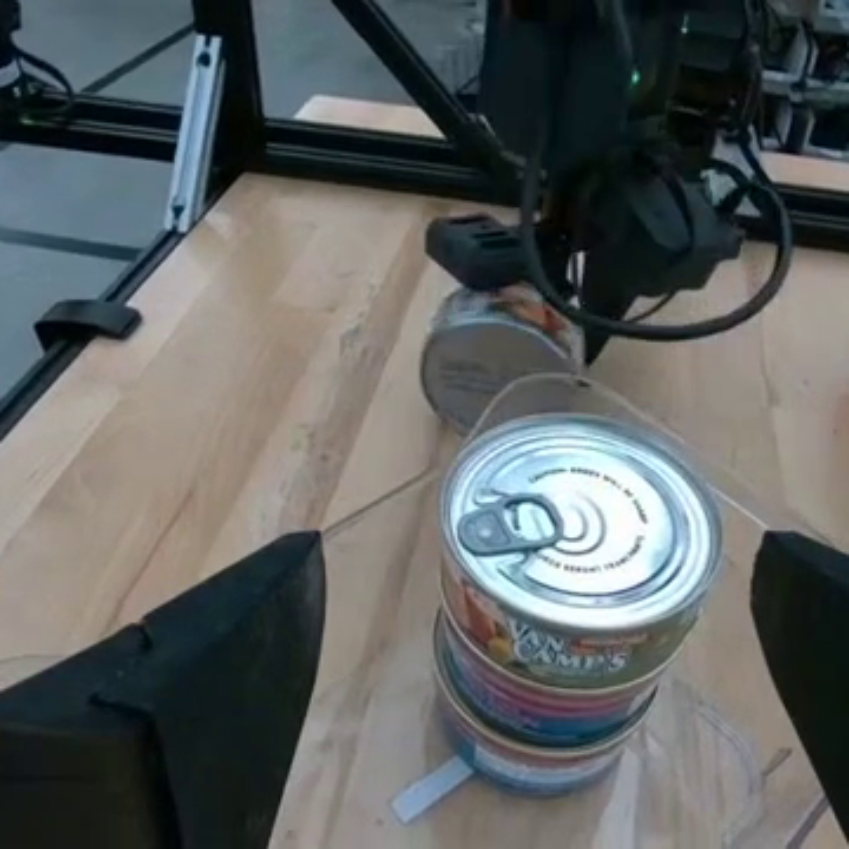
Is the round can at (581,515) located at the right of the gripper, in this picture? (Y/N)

Y

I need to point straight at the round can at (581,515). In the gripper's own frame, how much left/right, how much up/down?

right 0.9 in and down 1.7 in

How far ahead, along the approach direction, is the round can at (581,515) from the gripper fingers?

approximately 4.0 in

